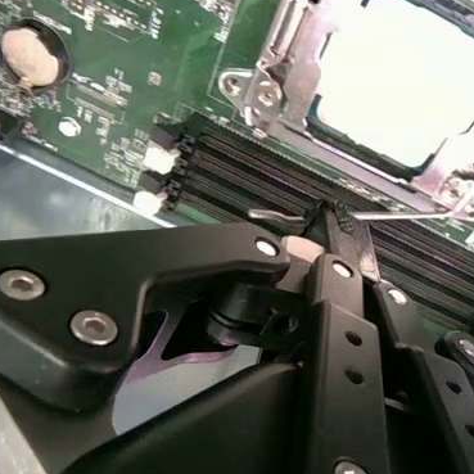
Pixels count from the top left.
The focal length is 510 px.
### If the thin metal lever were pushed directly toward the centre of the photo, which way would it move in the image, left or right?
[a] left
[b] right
[a] left

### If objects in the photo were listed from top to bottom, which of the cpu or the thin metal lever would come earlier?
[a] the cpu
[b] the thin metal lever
[a] the cpu

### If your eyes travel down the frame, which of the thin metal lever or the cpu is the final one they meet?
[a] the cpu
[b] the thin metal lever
[b] the thin metal lever

